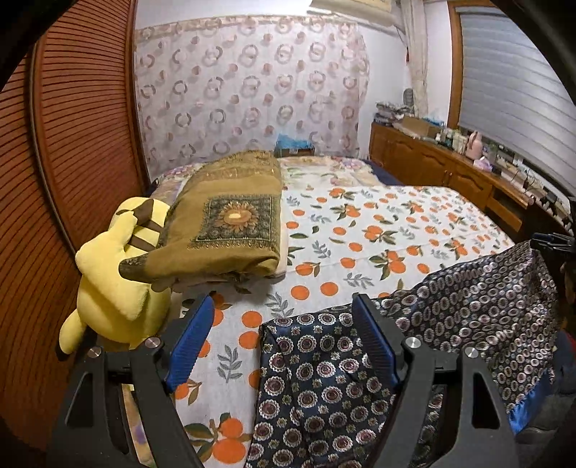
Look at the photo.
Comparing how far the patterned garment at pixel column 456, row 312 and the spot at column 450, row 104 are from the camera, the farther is the spot at column 450, row 104.
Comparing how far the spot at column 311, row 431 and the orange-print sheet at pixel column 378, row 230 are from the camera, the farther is the orange-print sheet at pixel column 378, row 230.
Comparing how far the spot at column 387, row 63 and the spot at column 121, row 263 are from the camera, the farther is the spot at column 387, row 63.
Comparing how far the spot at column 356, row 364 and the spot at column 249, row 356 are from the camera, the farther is the spot at column 249, row 356.
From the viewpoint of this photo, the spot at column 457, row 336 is 16.9 centimetres away.
